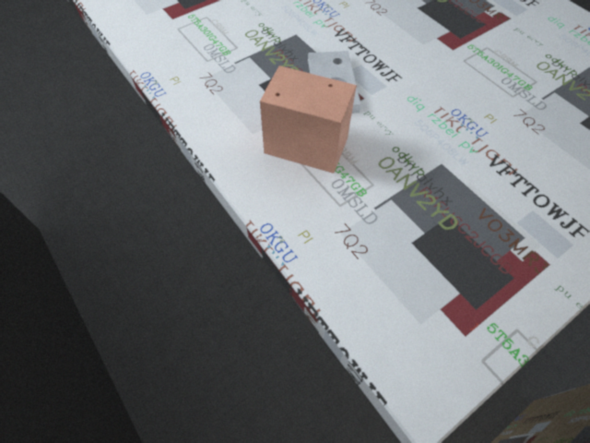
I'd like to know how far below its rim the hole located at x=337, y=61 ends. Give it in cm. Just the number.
0.6
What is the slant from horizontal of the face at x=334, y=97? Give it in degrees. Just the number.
0
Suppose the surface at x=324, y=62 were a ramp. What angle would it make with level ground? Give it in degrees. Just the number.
0
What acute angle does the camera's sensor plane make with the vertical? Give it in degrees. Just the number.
59
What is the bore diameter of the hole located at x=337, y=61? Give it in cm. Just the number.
1.1
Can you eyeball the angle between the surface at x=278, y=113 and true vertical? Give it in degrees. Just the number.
0
